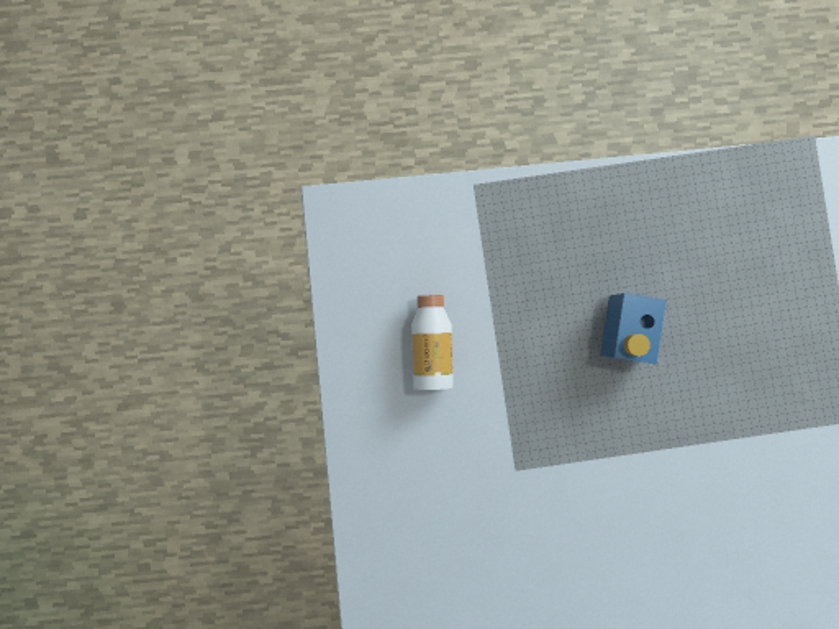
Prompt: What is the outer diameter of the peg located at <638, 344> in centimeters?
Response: Approx. 2.3 centimetres

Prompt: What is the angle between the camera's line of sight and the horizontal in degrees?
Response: Approx. 89 deg

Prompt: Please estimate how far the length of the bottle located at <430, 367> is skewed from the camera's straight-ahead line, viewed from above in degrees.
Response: Approx. 3 deg

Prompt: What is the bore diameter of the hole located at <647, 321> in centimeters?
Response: Approx. 1.6 centimetres

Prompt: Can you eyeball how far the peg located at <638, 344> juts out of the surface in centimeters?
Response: Approx. 1.5 centimetres

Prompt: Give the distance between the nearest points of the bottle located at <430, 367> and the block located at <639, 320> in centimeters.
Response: Approx. 17.2 centimetres

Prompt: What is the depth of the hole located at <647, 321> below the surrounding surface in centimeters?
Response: Approx. 1.7 centimetres

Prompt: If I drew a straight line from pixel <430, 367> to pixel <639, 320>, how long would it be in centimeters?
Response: Approx. 23.1 centimetres

